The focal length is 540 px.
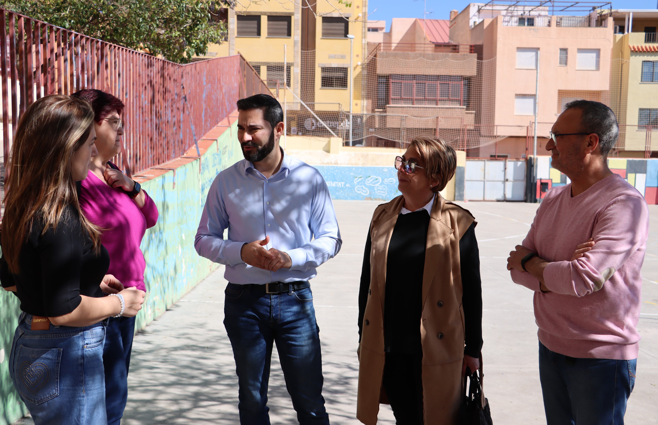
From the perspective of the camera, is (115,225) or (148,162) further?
(148,162)

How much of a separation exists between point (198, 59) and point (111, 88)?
17.1 m

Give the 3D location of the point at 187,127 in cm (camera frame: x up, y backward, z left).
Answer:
(126, -801, 208)

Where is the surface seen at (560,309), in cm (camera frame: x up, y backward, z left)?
(-43, -237, -101)

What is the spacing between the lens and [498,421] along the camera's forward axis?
12.5 feet

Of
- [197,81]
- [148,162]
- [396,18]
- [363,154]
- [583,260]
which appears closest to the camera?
[583,260]

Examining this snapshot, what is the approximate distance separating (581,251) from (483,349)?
11.1ft

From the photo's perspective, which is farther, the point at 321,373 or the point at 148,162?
the point at 148,162

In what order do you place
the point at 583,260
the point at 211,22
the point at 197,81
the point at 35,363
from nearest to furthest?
the point at 35,363 → the point at 583,260 → the point at 197,81 → the point at 211,22

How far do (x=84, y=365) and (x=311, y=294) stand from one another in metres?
1.19

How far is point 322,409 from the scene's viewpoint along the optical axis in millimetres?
2852

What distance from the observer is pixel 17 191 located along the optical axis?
1783 mm

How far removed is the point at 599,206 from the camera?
2258 mm

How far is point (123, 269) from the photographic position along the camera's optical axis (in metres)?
2.60

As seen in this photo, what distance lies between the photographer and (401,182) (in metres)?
2.76

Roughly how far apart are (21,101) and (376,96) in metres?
33.8

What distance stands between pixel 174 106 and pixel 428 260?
5.54 m

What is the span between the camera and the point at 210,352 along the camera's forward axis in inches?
196

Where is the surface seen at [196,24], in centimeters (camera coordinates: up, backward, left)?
(399, -1151, 282)

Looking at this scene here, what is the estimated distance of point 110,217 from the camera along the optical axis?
2.56 metres

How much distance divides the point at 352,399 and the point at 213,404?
1.02 meters

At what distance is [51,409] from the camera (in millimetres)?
1851

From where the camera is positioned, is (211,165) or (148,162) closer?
(148,162)
